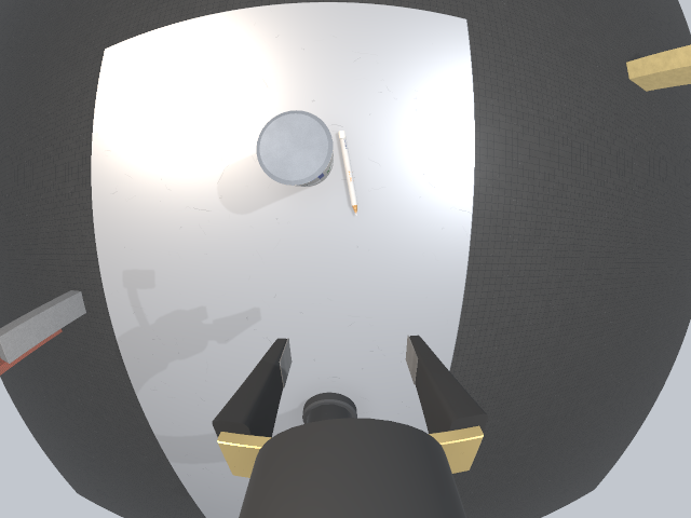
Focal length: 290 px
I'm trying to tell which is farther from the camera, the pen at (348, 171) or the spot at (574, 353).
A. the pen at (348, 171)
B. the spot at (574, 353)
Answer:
B
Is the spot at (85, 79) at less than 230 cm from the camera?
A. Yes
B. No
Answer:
A
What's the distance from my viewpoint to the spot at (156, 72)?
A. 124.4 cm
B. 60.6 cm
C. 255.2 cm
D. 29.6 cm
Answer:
D
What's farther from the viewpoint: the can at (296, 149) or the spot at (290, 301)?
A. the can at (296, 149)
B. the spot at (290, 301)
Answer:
B
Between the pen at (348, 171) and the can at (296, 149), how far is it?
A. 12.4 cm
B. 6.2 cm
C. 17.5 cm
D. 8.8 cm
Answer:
A
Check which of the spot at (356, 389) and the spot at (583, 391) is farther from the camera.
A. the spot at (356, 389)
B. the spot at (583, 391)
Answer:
B
